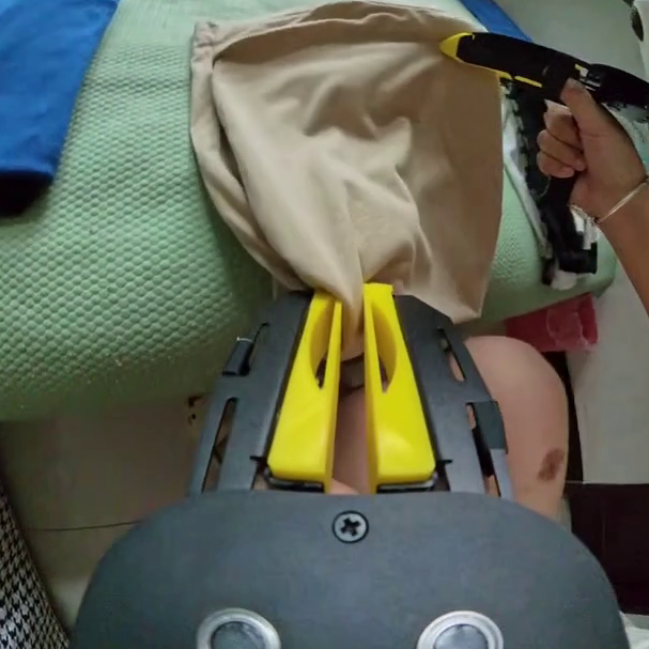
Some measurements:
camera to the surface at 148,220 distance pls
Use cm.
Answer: Around 20.8 centimetres.
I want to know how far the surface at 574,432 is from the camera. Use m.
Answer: The camera is 1.126 metres from the surface at 574,432.
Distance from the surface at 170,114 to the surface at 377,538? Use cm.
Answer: roughly 30.8 centimetres
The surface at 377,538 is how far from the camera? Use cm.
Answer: About 4.8 centimetres.
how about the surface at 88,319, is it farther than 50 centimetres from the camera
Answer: no
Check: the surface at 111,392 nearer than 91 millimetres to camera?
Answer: no
